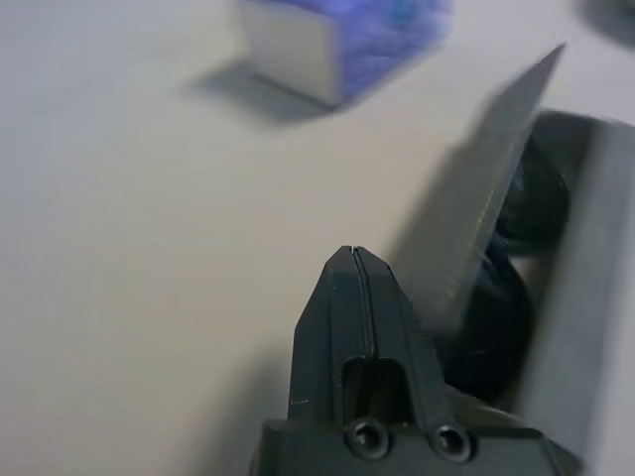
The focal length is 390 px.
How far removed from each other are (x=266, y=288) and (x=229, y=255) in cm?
3.0

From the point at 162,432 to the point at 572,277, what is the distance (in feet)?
0.538

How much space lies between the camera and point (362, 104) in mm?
270

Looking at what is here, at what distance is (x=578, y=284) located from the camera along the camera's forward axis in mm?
139

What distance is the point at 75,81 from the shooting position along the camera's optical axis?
0.343m

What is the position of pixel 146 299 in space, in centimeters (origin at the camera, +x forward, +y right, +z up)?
(18.9, -8.2, -2.9)

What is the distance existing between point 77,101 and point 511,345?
35.7 centimetres

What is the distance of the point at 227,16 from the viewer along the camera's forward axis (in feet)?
1.282

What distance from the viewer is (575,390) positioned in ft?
0.369

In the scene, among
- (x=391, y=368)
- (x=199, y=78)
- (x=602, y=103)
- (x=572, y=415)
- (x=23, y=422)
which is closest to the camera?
(x=391, y=368)

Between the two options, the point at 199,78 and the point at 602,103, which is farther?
the point at 199,78

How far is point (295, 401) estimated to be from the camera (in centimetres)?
7.2

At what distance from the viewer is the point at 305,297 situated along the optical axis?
0.591 ft

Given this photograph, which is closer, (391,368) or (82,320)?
(391,368)

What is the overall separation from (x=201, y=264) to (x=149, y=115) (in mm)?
157

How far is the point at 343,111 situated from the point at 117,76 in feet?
0.693

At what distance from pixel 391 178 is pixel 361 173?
1.8cm

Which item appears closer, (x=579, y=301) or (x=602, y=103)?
(x=579, y=301)

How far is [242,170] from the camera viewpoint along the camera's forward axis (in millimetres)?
242

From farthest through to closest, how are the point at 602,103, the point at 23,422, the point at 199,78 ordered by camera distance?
the point at 199,78
the point at 602,103
the point at 23,422

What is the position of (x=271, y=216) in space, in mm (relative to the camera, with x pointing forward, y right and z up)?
(214, -24, 13)

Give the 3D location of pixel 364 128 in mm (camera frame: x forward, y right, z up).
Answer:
(254, 32, 72)

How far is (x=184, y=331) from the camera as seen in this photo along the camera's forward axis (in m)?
0.176
